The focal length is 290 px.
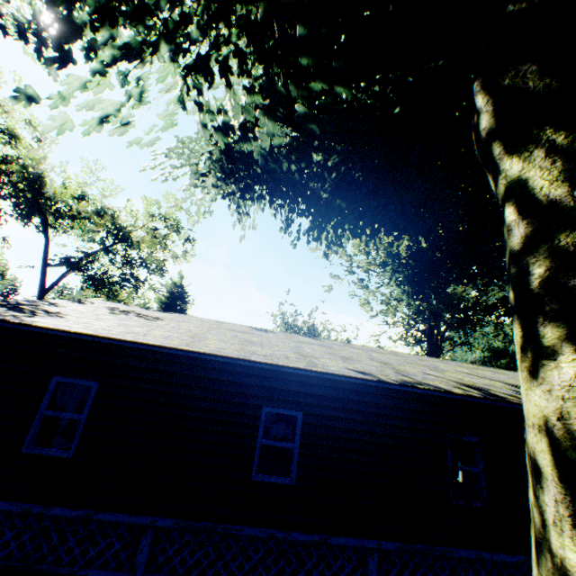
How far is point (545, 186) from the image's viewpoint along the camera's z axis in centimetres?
258

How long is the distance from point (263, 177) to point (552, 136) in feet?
29.4

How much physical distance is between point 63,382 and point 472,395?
42.6ft

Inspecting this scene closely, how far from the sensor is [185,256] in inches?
913

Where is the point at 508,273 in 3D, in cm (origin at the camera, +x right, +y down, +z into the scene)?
(227, -15, 296)

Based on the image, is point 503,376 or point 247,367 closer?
point 247,367

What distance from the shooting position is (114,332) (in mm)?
6574

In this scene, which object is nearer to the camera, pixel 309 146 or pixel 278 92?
pixel 278 92

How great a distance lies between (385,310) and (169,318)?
25115mm

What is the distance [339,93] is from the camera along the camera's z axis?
233 inches

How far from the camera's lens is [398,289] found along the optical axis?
12.1 meters

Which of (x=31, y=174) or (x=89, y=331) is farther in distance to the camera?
(x=31, y=174)

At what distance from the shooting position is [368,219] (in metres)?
7.78

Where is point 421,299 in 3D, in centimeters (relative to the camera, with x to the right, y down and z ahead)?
(505, 42, 1088)

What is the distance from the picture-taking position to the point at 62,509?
5.90 m

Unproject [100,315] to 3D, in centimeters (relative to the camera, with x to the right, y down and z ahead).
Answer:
(-559, 82, 859)

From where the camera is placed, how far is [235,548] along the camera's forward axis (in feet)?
20.6

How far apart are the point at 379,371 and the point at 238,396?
12.5 feet

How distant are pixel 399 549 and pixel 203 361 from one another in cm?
629

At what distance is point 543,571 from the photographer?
81.4 inches

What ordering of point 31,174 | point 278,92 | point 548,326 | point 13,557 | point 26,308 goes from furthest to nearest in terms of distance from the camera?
point 31,174, point 26,308, point 13,557, point 278,92, point 548,326

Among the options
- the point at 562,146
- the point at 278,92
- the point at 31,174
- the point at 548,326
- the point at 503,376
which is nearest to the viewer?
the point at 548,326

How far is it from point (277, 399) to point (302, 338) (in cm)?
480
